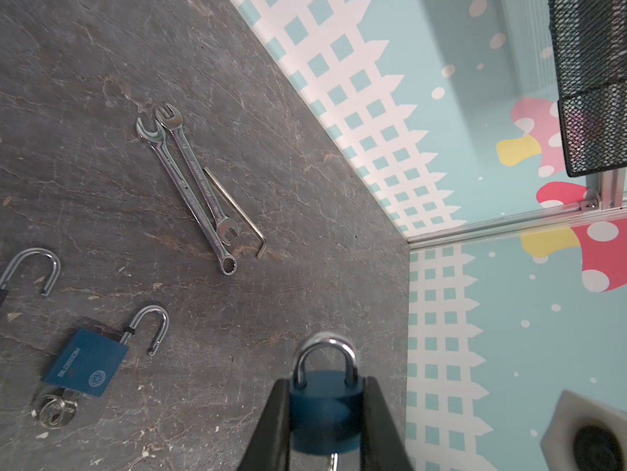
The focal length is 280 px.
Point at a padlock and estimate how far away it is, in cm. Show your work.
Position in the image: (325, 394)
Edge pixels: (289, 393), (362, 393)
Size in the image = 362 − 289 = 73 px
Real size ≈ 2.2 cm
Depth = focal length × real size ÷ size in the image = 280 × 2.2 ÷ 73 = 8.4 cm
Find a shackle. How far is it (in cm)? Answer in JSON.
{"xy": [26, 252], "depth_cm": 19.0}
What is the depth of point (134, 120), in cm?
26.2
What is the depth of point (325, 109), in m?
0.55
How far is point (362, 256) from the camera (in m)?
0.57
